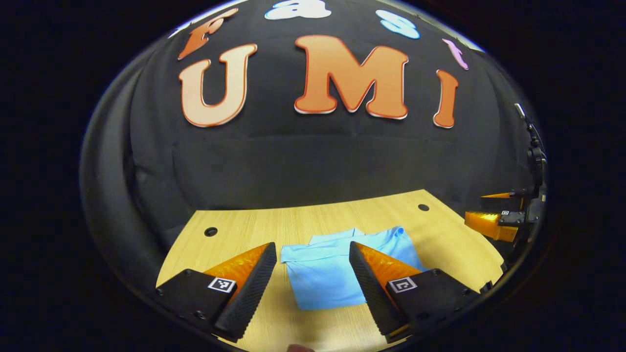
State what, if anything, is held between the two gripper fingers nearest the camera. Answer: Nothing appears to be gripped, as the fingers are spread apart with the blue cloth lying beyond and between them.
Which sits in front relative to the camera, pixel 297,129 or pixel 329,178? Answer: Pixel 297,129
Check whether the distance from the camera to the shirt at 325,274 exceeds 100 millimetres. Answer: Yes
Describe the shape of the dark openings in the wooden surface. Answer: They are round.
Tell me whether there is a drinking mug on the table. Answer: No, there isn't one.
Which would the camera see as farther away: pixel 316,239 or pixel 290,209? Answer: Pixel 290,209
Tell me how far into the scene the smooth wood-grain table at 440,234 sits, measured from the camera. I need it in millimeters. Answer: 373 millimetres
